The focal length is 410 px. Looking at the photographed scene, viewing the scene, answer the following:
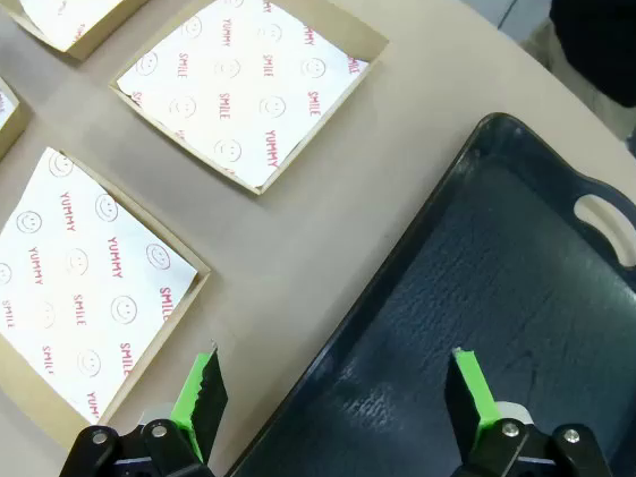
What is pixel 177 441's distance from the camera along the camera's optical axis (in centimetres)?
8.5

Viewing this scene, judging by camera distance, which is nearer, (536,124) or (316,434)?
(316,434)

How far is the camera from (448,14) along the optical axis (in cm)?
30.0

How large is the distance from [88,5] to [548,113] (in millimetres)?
398

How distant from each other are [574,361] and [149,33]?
0.407m

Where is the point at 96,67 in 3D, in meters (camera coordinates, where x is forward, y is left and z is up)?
(0.263, 0.168, 0.130)

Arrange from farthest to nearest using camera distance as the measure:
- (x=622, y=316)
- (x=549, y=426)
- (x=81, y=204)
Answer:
1. (x=622, y=316)
2. (x=549, y=426)
3. (x=81, y=204)

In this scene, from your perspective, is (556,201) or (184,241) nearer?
(184,241)

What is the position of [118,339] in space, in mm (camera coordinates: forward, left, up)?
(230, 124, -62)

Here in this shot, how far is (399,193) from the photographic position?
0.263 metres

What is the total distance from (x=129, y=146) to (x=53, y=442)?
208 mm

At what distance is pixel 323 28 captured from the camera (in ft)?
0.924

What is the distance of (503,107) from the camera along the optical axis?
0.291m

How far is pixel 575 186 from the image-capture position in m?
0.265

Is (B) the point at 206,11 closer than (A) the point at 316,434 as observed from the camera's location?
No

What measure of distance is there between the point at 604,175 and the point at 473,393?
0.974 ft

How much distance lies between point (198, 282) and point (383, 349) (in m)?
0.119

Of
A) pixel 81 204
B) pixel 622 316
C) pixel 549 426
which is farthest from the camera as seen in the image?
pixel 622 316

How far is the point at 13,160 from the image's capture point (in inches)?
9.62

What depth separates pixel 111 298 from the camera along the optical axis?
233 millimetres

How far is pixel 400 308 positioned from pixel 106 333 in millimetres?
186

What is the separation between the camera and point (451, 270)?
259 mm

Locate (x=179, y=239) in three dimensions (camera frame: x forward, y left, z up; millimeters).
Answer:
(247, 86, 0)
